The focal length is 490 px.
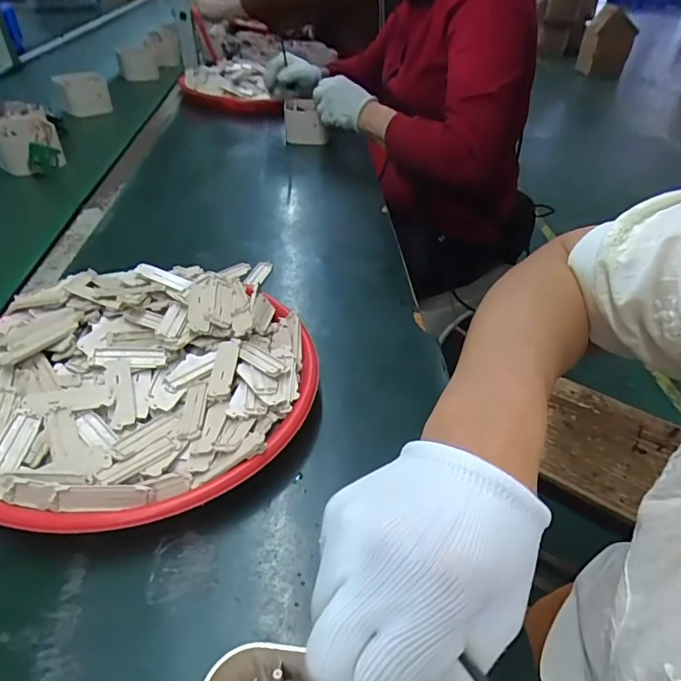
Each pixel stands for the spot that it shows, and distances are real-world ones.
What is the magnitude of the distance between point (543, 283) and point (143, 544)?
32.2cm

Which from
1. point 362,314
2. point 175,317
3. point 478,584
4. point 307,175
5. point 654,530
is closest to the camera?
point 478,584

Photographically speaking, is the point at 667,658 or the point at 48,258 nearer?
the point at 667,658

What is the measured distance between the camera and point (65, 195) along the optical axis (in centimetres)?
78.3

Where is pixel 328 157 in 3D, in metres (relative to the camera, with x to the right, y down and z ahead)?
(-0.020, -0.336, 0.937)

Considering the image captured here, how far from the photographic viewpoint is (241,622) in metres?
0.290

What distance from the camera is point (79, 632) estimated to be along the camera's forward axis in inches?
11.25

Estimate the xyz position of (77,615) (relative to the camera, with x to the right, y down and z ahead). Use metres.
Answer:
(-0.158, 0.166, 0.293)

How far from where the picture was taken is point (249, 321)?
17.17 inches

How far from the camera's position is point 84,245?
640 mm

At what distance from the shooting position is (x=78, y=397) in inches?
14.82

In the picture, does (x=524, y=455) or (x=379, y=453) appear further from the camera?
(x=379, y=453)

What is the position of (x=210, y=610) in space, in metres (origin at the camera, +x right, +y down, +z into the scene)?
(-0.080, 0.167, 0.296)

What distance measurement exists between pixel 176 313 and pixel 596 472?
58.3cm

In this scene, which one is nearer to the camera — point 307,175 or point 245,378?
point 245,378

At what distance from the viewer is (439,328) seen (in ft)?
3.522

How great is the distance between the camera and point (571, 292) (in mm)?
321

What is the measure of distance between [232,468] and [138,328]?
16.8 cm

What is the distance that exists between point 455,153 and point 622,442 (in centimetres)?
54.5

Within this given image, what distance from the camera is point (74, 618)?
0.957 ft

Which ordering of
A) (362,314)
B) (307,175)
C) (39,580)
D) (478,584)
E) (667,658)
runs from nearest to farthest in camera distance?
1. (478,584)
2. (667,658)
3. (39,580)
4. (362,314)
5. (307,175)

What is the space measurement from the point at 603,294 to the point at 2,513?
40.2 centimetres

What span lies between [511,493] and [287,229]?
55.4 centimetres
